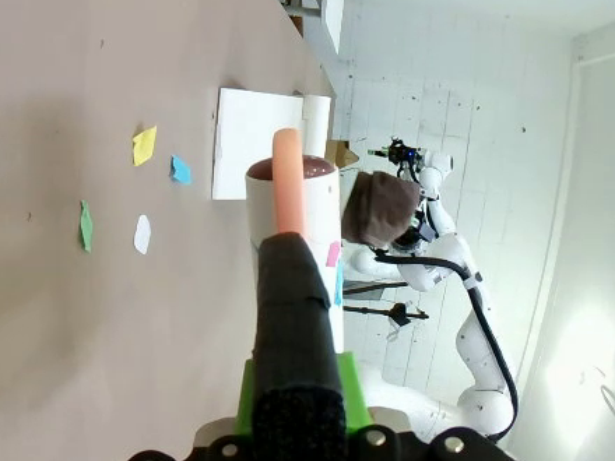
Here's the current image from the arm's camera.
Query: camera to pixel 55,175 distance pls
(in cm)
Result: Around 20.7 cm
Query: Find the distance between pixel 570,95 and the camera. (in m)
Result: Around 3.830 m
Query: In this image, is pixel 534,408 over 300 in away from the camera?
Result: No
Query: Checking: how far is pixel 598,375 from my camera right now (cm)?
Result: Around 285.4 cm
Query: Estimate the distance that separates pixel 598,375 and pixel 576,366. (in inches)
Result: Around 14.0 in
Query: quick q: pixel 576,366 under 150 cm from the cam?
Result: No
